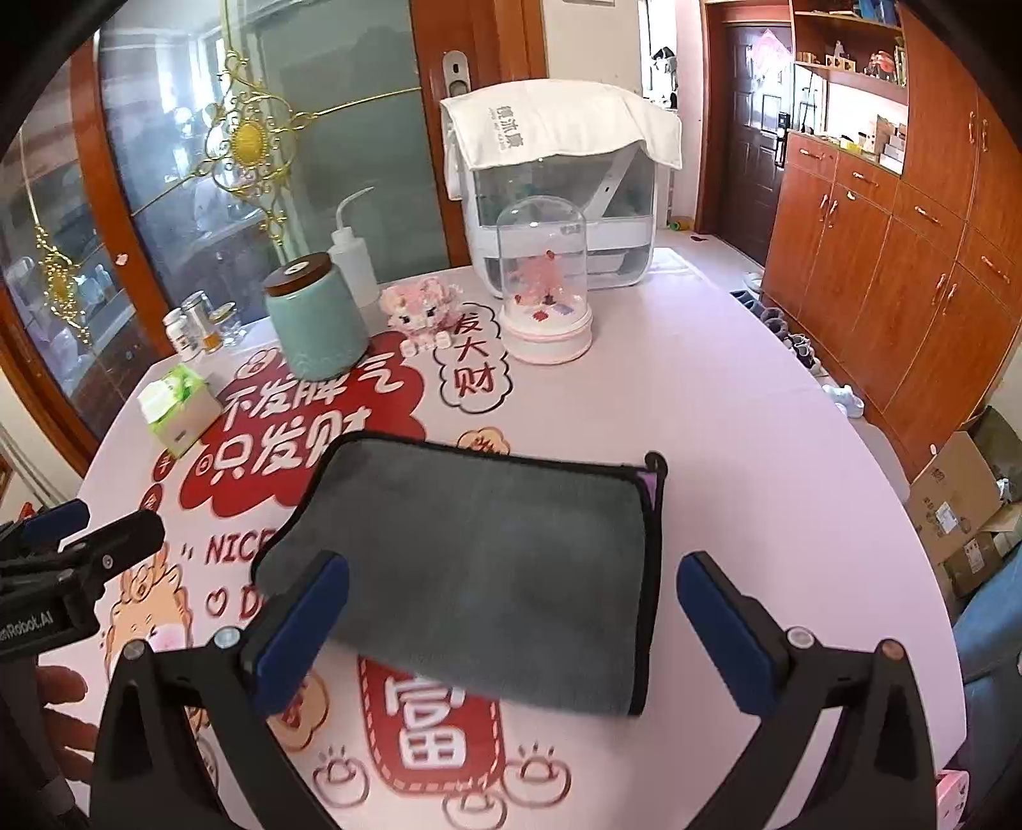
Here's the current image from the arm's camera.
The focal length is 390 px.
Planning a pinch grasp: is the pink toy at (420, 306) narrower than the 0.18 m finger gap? Yes.
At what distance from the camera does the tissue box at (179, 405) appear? 0.361 m.
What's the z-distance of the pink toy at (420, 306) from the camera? 0.419 m.
